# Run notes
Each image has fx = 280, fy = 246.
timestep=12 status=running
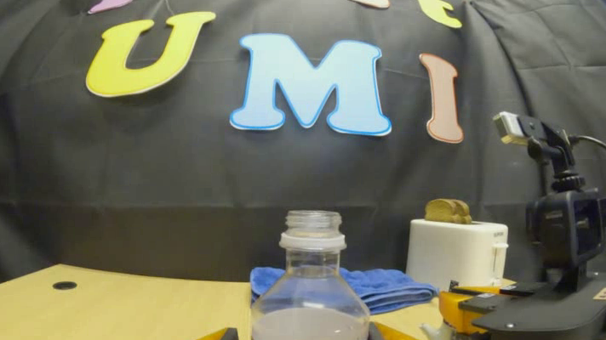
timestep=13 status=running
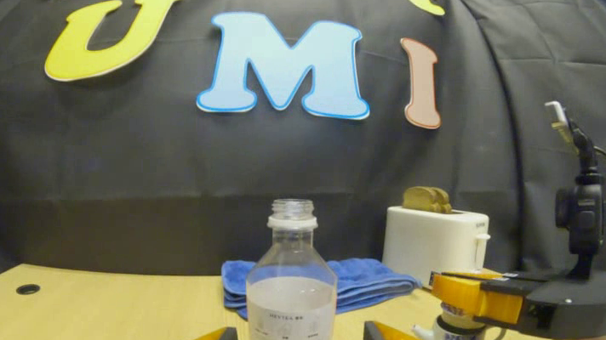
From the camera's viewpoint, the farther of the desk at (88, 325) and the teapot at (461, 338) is the desk.
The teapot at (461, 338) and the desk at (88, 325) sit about 41.4 cm from each other.
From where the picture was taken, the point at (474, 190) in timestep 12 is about 62.4 cm away.
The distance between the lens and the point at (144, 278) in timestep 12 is 48.9 cm.
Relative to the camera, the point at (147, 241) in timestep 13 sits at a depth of 44.4 cm.
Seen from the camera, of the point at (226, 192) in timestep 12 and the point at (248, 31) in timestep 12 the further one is the point at (248, 31) in timestep 12.
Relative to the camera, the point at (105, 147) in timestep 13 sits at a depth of 44.5 cm.
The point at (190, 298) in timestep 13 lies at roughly 34.4 cm from the camera.
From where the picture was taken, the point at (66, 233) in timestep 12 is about 47.8 cm away.
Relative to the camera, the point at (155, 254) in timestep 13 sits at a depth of 44.3 cm.
